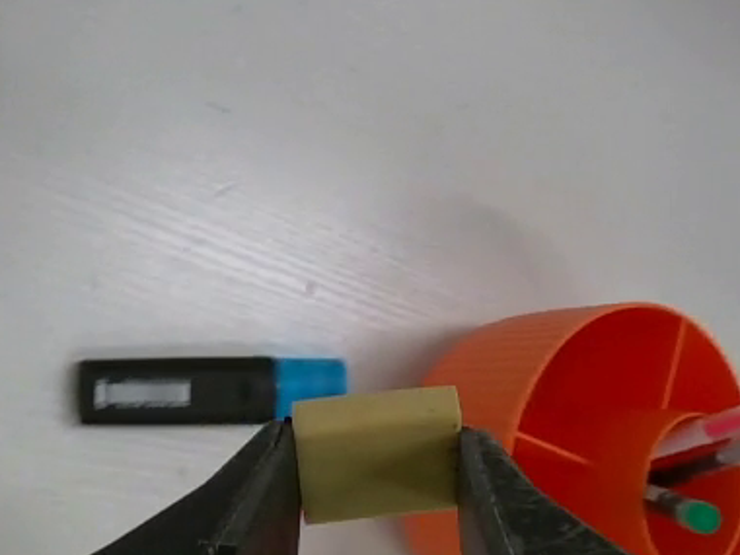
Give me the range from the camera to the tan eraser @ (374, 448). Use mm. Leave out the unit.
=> 138
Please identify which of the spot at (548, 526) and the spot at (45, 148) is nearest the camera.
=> spot at (548, 526)
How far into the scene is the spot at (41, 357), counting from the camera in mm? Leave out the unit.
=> 276
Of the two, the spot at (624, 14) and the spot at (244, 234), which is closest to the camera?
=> spot at (244, 234)
